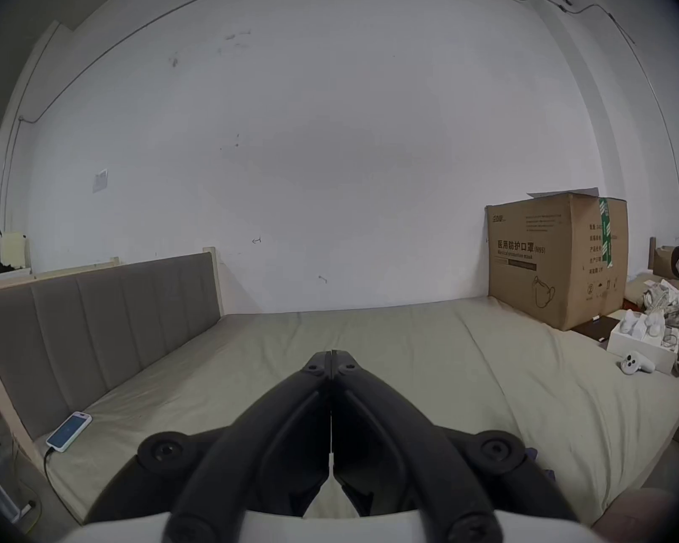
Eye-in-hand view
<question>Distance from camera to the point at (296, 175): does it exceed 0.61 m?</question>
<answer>yes</answer>
